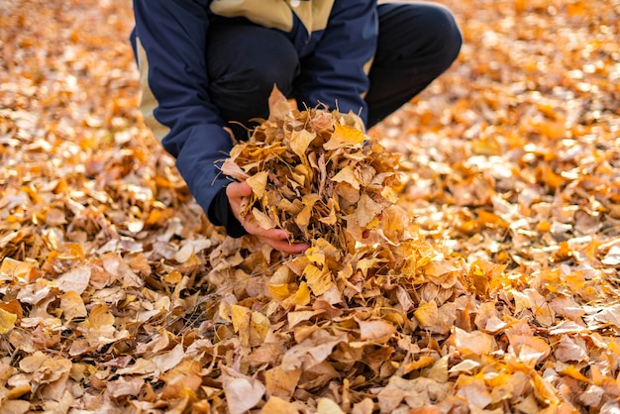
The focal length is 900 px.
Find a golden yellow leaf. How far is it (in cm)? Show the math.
Pixel: (281, 381)
Edges: (264, 384), (300, 376)
Apparent size = √((300 − 264)² + (384 − 376)²) = 37 px
Physical size ≈ 5.4 cm
Depth = focal length × physical size ÷ apparent size = 900 × 5.4 ÷ 37 = 131.4 cm
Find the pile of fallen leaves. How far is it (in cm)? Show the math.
Pixel: (315, 174)
Edges: (238, 145), (390, 204)
Apparent size = √((390 − 238)² + (204 − 145)²) = 163 px
Physical size ≈ 27.3 cm
Depth = focal length × physical size ÷ apparent size = 900 × 27.3 ÷ 163 = 150.7 cm
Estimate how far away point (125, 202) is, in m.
1.977
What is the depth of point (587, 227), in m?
1.869
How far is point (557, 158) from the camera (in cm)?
211.7
